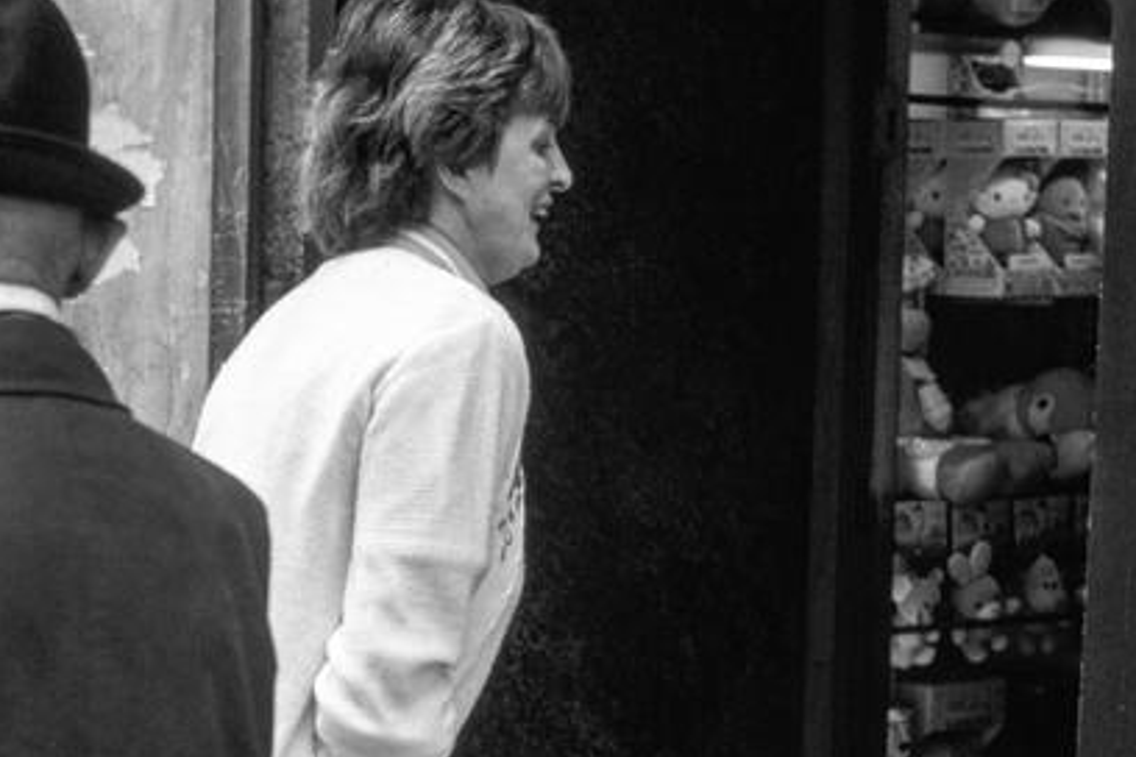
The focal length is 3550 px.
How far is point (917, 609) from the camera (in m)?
6.965
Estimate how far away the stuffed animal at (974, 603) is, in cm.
706.2
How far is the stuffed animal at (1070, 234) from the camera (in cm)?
710.9
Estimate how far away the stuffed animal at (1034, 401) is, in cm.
710.2
